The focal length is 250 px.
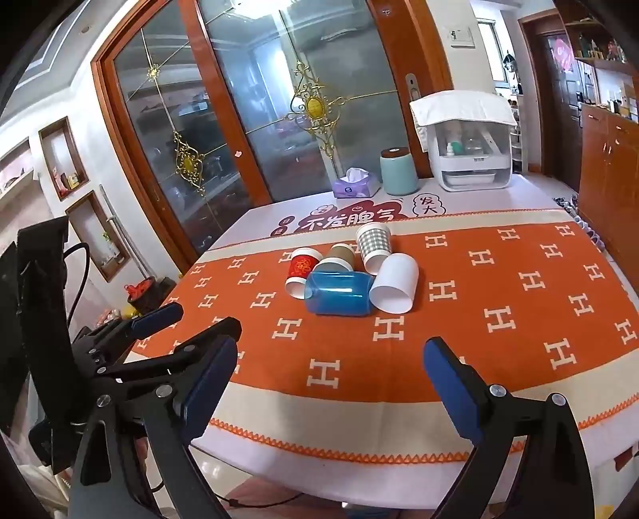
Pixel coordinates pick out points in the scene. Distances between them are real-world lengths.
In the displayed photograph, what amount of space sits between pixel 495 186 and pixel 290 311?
69.8 cm

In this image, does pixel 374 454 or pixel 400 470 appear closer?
pixel 400 470

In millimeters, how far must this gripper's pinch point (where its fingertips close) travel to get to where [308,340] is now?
273

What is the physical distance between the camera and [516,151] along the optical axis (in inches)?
86.16

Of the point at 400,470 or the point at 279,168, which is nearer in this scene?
the point at 400,470

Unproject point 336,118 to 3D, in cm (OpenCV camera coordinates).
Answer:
(2.3, -56.7, 76.3)

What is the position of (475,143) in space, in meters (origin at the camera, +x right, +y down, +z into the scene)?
(0.422, -0.381, 0.549)

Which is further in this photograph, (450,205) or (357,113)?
(357,113)

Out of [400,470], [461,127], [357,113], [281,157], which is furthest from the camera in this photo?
[281,157]

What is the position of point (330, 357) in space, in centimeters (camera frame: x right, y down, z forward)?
(-0.1, 12.5, 35.2)

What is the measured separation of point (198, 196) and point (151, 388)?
4.384ft

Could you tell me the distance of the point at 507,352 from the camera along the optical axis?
0.261m

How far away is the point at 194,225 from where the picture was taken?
1.306 metres

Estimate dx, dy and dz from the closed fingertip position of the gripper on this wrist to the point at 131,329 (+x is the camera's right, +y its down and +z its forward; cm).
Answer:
(-16.6, 0.9, 2.1)

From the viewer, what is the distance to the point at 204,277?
0.675 metres

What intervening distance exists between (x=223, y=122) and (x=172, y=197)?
645 mm

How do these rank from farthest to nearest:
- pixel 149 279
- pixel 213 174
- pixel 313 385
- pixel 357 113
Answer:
pixel 149 279
pixel 213 174
pixel 357 113
pixel 313 385

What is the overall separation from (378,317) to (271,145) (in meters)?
0.823

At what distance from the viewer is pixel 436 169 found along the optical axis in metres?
0.648

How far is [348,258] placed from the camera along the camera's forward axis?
0.451 metres

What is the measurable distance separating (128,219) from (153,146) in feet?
2.087

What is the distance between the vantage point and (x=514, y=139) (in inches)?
85.01

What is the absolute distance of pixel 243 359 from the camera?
393 mm

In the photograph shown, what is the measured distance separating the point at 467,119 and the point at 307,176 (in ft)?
2.141

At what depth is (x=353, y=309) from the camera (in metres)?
0.386

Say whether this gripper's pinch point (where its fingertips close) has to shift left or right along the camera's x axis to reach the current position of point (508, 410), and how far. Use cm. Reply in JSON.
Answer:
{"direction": "right", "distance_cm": 6.0}

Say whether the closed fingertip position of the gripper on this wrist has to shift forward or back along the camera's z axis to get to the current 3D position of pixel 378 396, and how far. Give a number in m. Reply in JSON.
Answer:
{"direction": "forward", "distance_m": 0.153}
